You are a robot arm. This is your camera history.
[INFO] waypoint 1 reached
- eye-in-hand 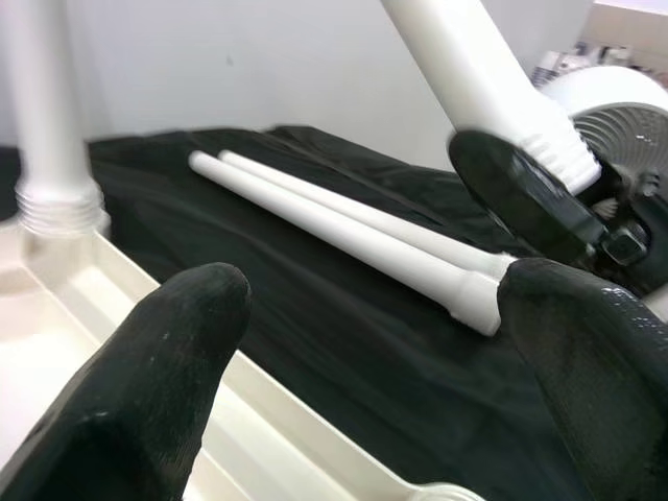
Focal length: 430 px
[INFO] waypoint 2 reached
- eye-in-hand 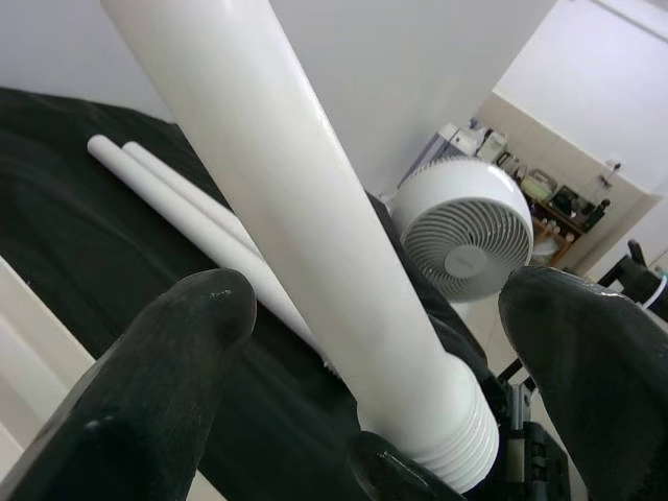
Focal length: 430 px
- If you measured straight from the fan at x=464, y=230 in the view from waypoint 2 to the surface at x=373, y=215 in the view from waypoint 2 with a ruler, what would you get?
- around 65.0 centimetres
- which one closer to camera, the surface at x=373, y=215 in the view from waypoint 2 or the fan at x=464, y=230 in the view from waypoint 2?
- the surface at x=373, y=215 in the view from waypoint 2
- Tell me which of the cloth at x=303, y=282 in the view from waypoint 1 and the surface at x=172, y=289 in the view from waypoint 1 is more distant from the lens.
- the cloth at x=303, y=282 in the view from waypoint 1
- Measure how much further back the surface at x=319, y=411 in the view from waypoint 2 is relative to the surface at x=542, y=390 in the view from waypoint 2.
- around 26.7 centimetres
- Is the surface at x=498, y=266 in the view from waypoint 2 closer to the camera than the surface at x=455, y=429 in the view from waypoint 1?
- no
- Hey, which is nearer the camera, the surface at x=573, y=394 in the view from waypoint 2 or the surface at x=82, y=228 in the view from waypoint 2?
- the surface at x=573, y=394 in the view from waypoint 2
